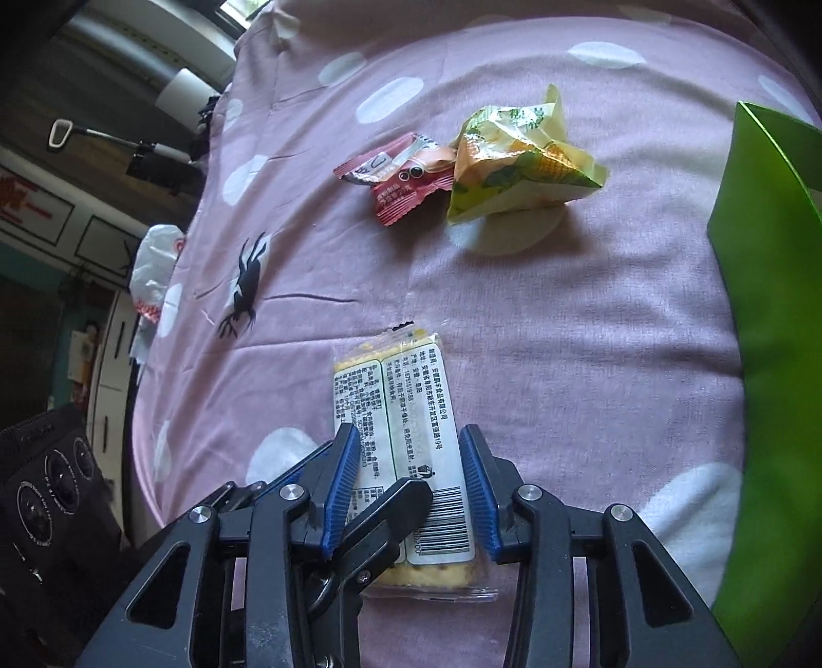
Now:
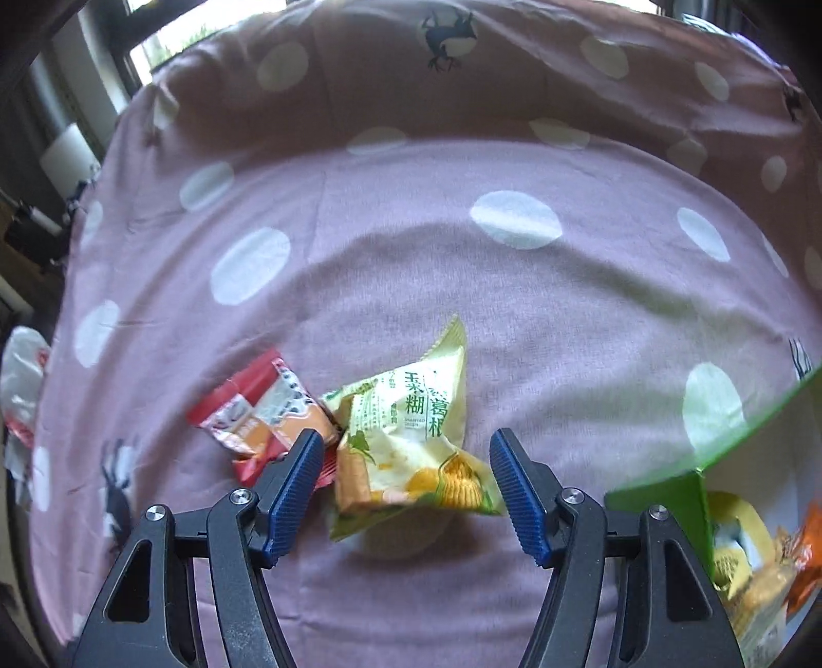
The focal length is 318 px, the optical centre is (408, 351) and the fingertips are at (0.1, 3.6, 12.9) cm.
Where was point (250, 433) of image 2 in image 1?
[387, 173]
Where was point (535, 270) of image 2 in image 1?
[623, 81]
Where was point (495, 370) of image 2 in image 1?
[593, 128]
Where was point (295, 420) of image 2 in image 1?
[427, 151]
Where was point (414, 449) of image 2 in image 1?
[517, 133]
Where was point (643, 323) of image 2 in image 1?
[724, 124]
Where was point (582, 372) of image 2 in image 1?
[669, 137]
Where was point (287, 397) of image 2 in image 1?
[422, 144]
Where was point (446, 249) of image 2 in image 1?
[548, 69]
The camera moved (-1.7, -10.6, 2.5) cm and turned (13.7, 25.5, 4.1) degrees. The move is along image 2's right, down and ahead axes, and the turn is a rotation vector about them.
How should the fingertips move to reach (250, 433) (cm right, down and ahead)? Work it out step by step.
In image 1: (387, 173)
Lens distortion: too large to triangulate
Depth ~ 14.2 cm
Right of the camera ~ -7.9 cm
Down from the camera ~ 4.1 cm
From the fingertips = (right, down, depth) - fingertips = (-7.9, 4.1, 14.2) - (0.1, 3.6, 12.9) = (-8.0, 0.5, 1.3) cm
Between the fingers? no
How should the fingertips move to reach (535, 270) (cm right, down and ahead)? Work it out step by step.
In image 1: (623, 81)
Lens distortion: too large to triangulate
Depth ~ 18.5 cm
Right of the camera ~ 8.0 cm
Down from the camera ~ -5.2 cm
From the fingertips = (right, down, depth) - fingertips = (8.0, -5.2, 18.5) - (0.1, 3.6, 12.9) = (7.9, -8.8, 5.6) cm
Between the fingers? no
